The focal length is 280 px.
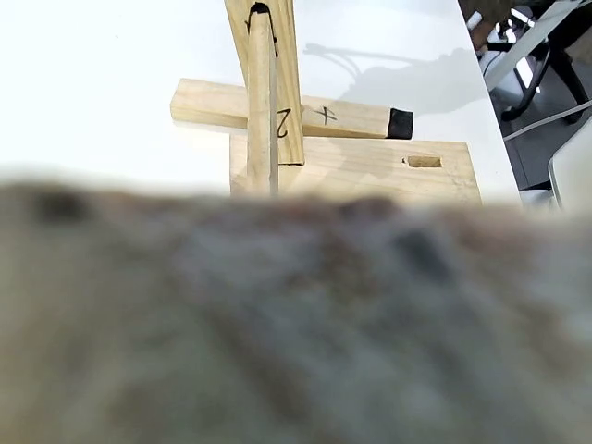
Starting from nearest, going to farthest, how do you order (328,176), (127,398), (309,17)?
(127,398) < (328,176) < (309,17)

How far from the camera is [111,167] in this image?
24.5 cm

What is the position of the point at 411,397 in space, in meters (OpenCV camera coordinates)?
(0.036, 0.048, 0.087)

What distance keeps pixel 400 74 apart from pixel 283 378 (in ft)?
1.228

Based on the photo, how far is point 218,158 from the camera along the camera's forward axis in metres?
0.266

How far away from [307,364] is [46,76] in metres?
0.345

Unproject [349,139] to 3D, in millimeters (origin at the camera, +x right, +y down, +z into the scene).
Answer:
(52, -101, 275)

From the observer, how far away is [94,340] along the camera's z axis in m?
0.084

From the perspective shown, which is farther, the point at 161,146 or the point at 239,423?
the point at 161,146

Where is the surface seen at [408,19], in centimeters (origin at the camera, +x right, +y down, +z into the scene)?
(14.7, -29.0, 36.6)

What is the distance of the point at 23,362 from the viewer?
0.076 metres

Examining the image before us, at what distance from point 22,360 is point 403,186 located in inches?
10.88

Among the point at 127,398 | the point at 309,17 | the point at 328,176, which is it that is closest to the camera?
the point at 127,398

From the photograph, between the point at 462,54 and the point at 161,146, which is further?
the point at 462,54

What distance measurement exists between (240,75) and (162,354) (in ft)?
0.983

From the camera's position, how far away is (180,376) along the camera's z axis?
7.5 centimetres

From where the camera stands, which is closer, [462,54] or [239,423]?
[239,423]

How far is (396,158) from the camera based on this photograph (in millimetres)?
279

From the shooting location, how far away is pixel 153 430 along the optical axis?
6.7cm

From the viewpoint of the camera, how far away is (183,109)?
25.9 centimetres

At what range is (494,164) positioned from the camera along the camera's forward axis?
32.4cm

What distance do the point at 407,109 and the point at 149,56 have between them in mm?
280

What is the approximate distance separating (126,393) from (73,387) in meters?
0.014
